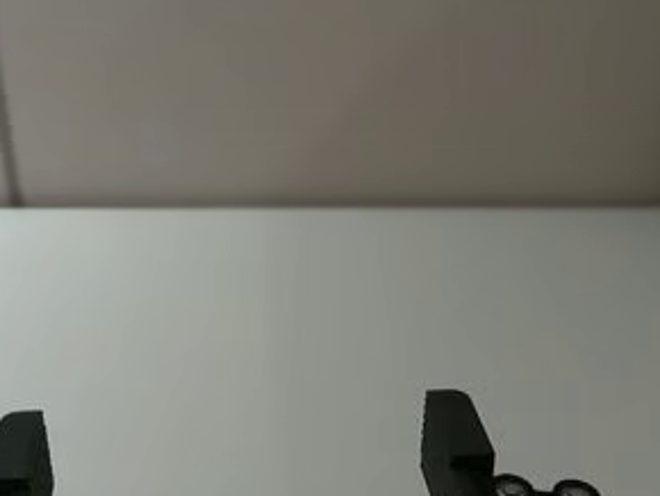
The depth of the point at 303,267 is 51.8 cm.
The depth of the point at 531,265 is 53.0 cm.
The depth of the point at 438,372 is 46.4 cm.
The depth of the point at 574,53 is 51.3 cm.
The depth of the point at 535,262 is 53.0 cm.
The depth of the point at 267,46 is 49.9 cm.
